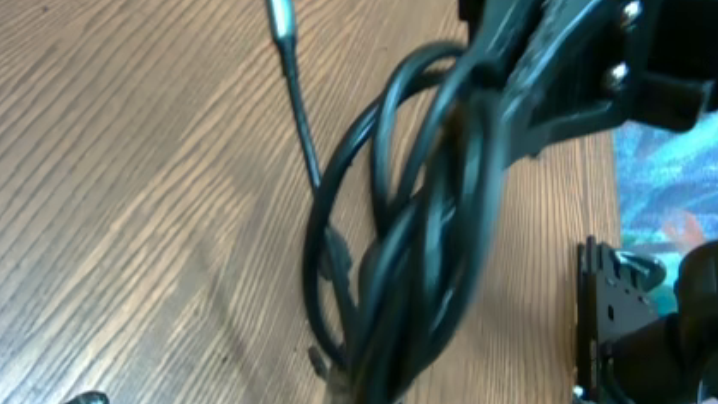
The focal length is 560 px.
<question>what depth is the surface at [545, 355] at</question>
<answer>Roughly 44.6 centimeters.</answer>
<question>the camera and the surface at [57, 14] less than 81 centimeters apart?</question>
<answer>Yes</answer>
<question>Distance of the surface at [574, 202] relative to the surface at [669, 297]?</question>
<answer>It's about 13.0 centimeters.</answer>
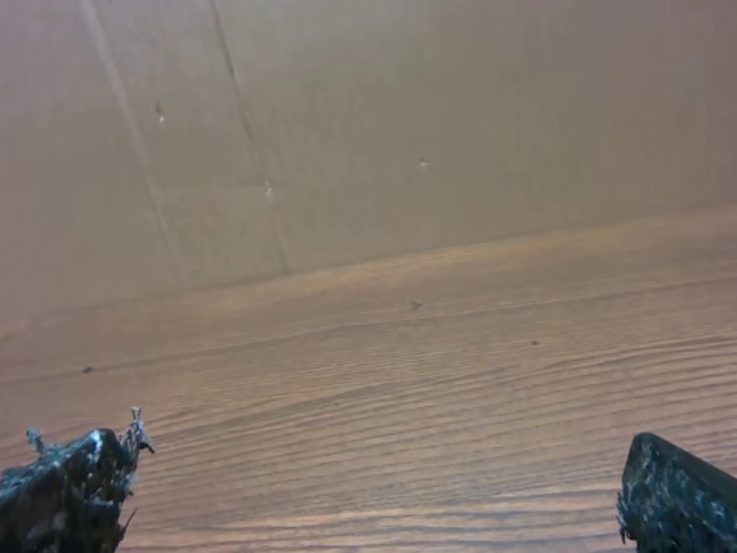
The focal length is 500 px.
<question>what depth is the surface at [409, 480] at</question>
<answer>Roughly 31.7 centimeters.</answer>
<question>the camera and the surface at [502, 108] less than 30 centimeters apart?</question>
<answer>No</answer>
<question>Distance of the surface at [56, 123] relative to the surface at [269, 351]?</question>
<answer>It's about 39.0 centimeters.</answer>
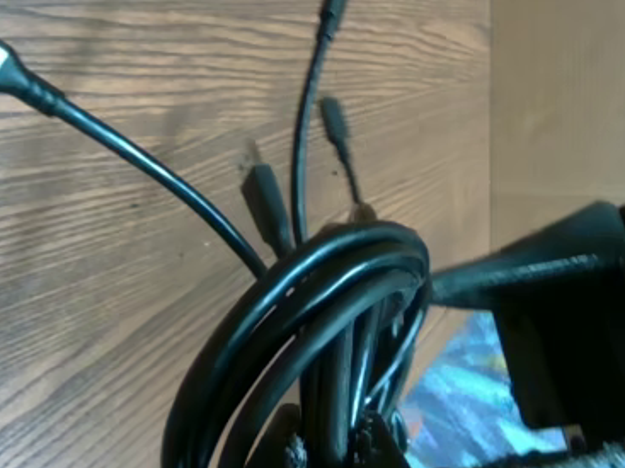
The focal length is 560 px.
<question>what depth is the surface at [26, 268] at</question>
<answer>Roughly 26.7 centimeters.</answer>
<question>the camera and the surface at [338, 150] less than 20 centimeters apart?</question>
<answer>No</answer>
<question>Distance of the surface at [338, 150] relative to the surface at [259, 11]?</question>
<answer>It's about 14.3 centimeters.</answer>
